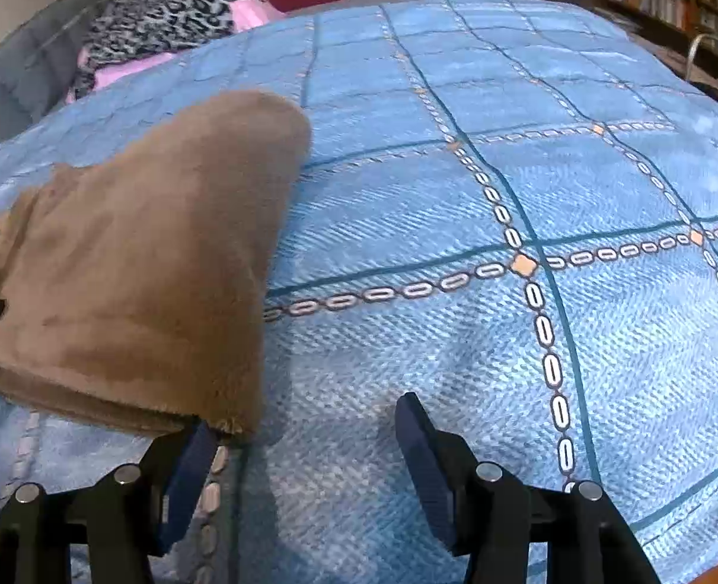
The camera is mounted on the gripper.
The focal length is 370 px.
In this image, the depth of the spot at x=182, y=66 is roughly 54 cm.
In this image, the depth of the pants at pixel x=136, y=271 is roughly 12 cm.
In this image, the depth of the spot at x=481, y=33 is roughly 44 cm.
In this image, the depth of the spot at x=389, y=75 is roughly 35 cm.
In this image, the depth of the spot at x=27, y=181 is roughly 40 cm.
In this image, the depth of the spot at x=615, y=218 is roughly 15 cm.
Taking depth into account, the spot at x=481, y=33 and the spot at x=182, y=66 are 53 cm apart.
